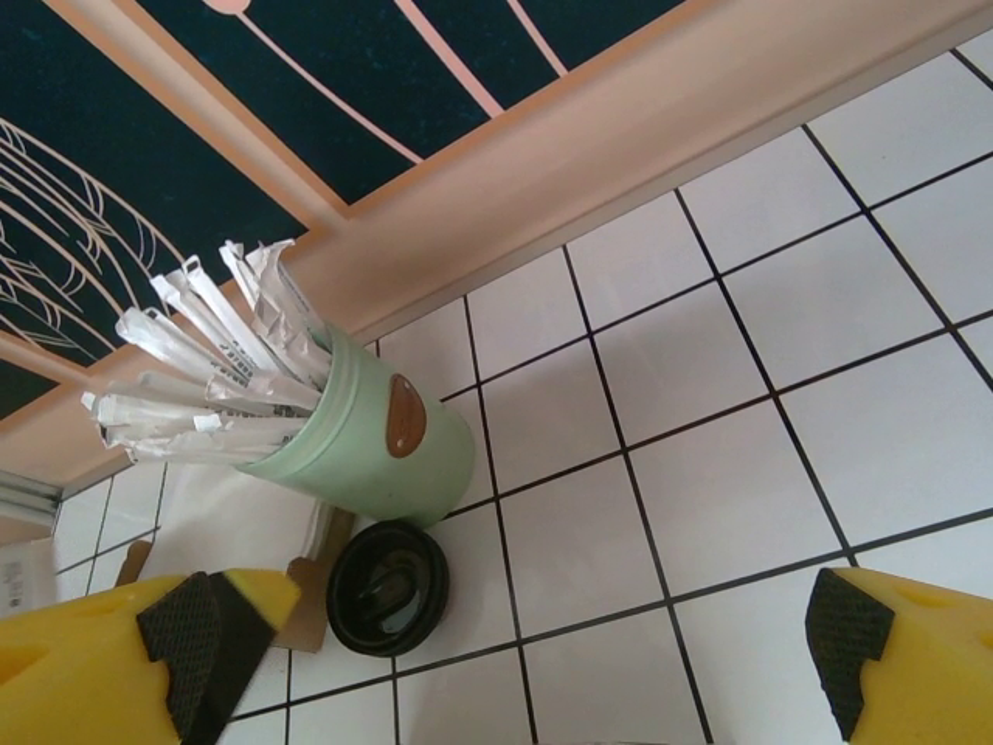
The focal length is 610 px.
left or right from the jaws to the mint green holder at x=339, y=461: left
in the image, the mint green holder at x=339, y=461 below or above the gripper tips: above
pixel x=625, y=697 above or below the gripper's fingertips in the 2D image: below
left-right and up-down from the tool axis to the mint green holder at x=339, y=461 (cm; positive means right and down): -9.8, 13.8
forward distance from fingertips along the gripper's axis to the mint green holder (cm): 24.2
